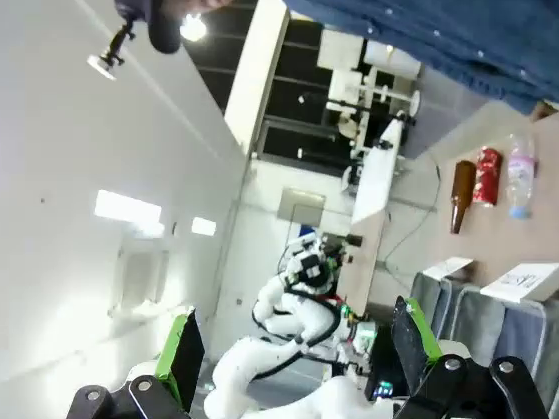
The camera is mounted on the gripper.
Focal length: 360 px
Q1. Tell me the distance between the camera and the spot at pixel (85, 351). Give it in m.
A1. 2.1 m

Q2. Not the pixel distance, the real one: how far is the spot at pixel (40, 199) from the spot at pixel (238, 36)? Give it in m.
A2. 3.6 m

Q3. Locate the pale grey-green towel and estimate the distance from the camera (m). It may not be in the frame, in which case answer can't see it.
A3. can't see it

